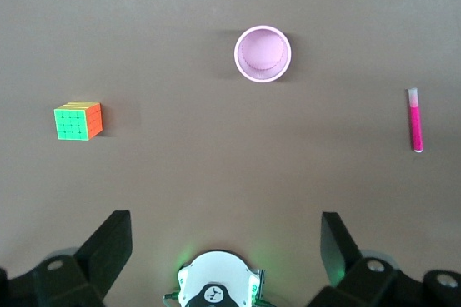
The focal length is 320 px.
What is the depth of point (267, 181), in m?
0.681
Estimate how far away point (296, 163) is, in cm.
66.7
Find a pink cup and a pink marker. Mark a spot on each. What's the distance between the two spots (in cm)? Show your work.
Pink cup: pixel (263, 47), depth ≈ 60.3 cm
Pink marker: pixel (413, 92), depth ≈ 61.4 cm
Difference in the image plane ≈ 30.0 cm
Depth difference = 61.4 − 60.3 = 1.1 cm
Straight-line distance = √(difference in the image plane² + depth difference²) = √(30.0² + 1.1²) = 30.0 cm
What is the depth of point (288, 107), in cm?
63.6
